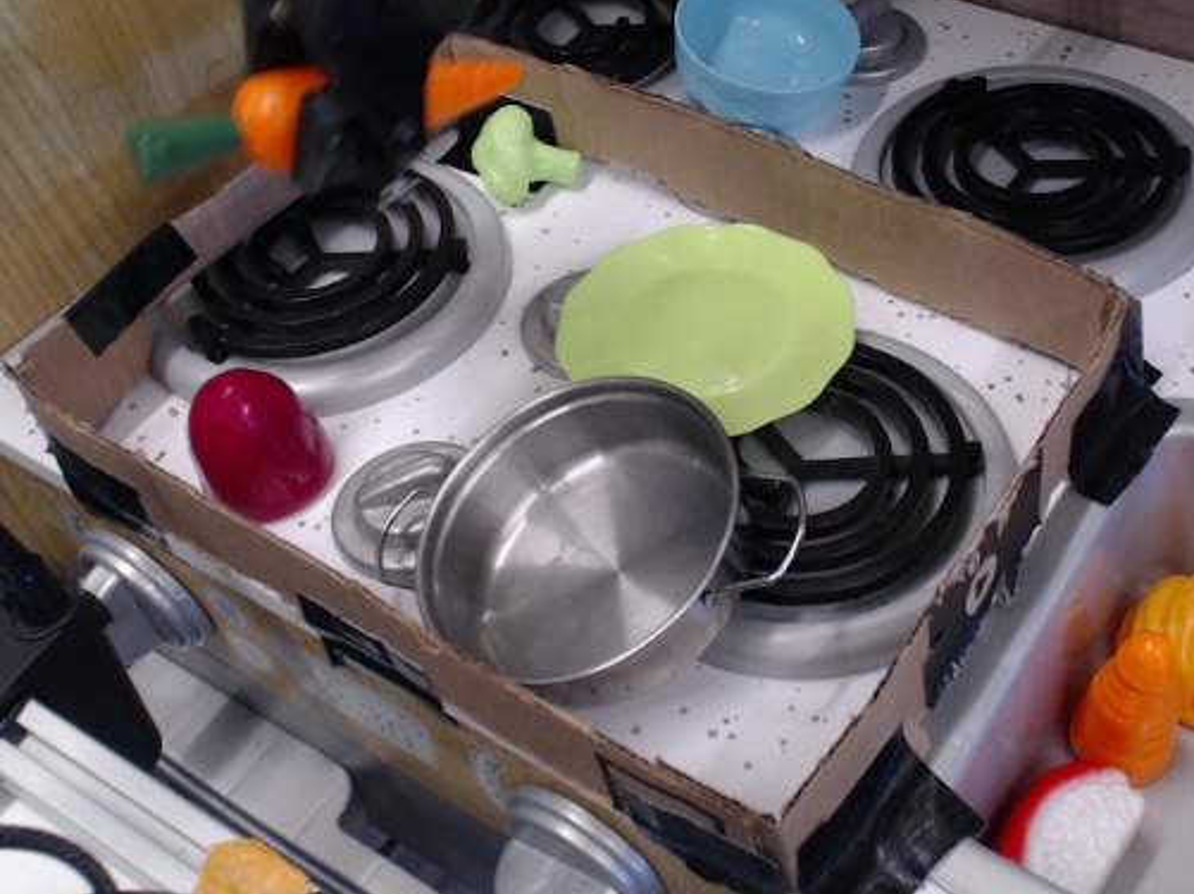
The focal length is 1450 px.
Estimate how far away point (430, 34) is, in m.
0.406
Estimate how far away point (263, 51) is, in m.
0.435
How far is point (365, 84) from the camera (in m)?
0.392
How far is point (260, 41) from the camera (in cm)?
43.0
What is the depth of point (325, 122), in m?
0.399
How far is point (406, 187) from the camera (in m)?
0.406
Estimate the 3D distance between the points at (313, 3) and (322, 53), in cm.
1.4
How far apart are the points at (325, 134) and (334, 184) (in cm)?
4.7
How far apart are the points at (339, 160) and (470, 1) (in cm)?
6.0
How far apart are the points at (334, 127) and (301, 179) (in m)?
0.040
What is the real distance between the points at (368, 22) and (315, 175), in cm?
5.4
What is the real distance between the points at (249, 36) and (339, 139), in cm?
5.8
